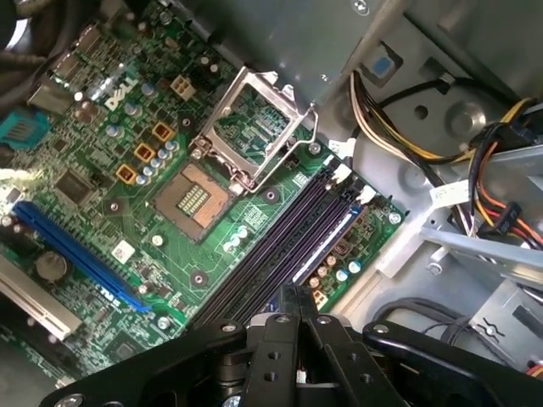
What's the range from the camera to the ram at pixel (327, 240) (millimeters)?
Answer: 216
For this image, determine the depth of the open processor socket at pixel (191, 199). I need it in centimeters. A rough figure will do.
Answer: 22
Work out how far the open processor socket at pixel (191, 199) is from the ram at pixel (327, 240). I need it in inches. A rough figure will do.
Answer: 4
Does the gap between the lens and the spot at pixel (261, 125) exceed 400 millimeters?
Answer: No
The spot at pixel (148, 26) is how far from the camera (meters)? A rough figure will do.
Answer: 0.22
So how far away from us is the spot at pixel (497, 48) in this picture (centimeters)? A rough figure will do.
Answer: 20
